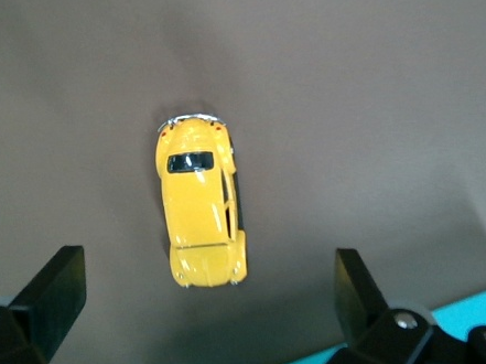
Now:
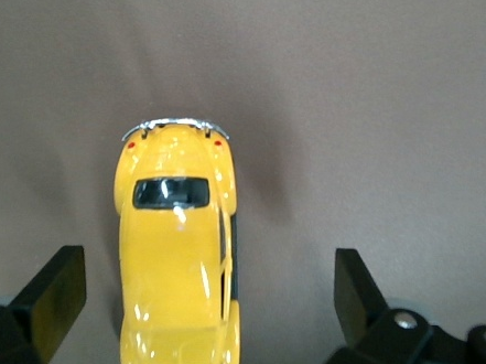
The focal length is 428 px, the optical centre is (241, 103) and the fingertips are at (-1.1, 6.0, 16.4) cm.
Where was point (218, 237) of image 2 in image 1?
[221, 187]
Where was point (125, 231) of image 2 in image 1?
[164, 187]
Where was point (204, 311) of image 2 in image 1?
[216, 231]
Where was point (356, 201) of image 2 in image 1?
[321, 158]
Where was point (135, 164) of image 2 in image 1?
[167, 146]
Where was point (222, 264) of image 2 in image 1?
[225, 203]
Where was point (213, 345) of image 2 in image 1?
[226, 257]
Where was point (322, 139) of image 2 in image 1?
[292, 118]
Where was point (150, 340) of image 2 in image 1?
[187, 257]
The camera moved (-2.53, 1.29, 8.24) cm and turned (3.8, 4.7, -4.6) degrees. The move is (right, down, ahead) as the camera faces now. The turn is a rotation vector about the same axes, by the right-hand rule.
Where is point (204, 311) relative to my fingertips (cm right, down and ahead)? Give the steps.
Same point in image 1: (216, 231)
Lens distortion: small
With the camera's turn undone = (216, 231) rotated by (-3.8, -4.7, 4.6) degrees = (168, 260)
Disparity in y = 260 - 311 = -51 px
Pixels from centre = 260 - 103 = 157 px
Depth = (focal length * move down - pixels from centre * move ahead) / disparity = (428 * 1.29 - 157 * 8.24) / (-51) = (552.12 - 1293.68) / (-51) = -741.56 / (-51) = 14.5 cm
Right of the camera = (x - centre x) * depth / focal length = (204 - 241) * 14.5 / 428 = -1.3 cm
Down from the camera = (y - centre y) * depth / focal length = (311 - 103) * 14.5 / 428 = 7.0 cm
Offset = (right, down, depth) - fingertips = (-1.3, 7.0, 14.5) - (-1.1, 6.0, 16.4) = (-0.2, 1.0, -1.9) cm
Between the fingers? yes
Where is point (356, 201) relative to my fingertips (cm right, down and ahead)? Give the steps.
Same point in image 1: (321, 158)
Lens distortion: small
With the camera's turn undone = (321, 158) rotated by (-3.8, -4.7, 4.6) degrees = (280, 191)
Disparity in x = 280 - 356 = -76 px
Pixels from centre = 280 - 241 = 39 px
Depth = (focal length * move right - pixels from centre * move ahead) / disparity = (428 * (-2.53) - 39 * 8.24) / (-76) = (-1082.84 - 321.36) / (-76) = -1404.2 / (-76) = 18.5 cm
Right of the camera = (x - centre x) * depth / focal length = (356 - 241) * 18.5 / 428 = 5.0 cm
Down from the camera = (y - centre y) * depth / focal length = (201 - 103) * 18.5 / 428 = 4.2 cm
Offset = (right, down, depth) - fingertips = (5.0, 4.2, 18.5) - (-1.1, 6.0, 16.4) = (6.1, -1.8, 2.1) cm
Between the fingers? no
